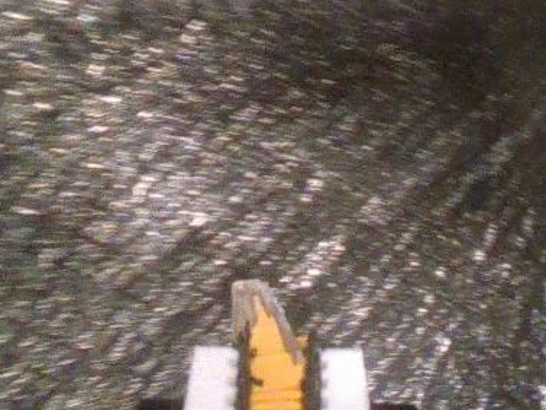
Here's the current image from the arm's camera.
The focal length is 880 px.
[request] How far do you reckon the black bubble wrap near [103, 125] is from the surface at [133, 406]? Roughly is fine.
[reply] About 8 cm.
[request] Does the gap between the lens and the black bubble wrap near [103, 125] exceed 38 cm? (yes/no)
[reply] No.
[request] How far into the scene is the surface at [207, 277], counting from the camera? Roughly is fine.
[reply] About 26 cm.
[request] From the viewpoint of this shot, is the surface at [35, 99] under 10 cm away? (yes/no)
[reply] No.
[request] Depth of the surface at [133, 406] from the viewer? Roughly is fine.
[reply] About 26 cm.
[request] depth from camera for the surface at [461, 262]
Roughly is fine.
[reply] About 28 cm.
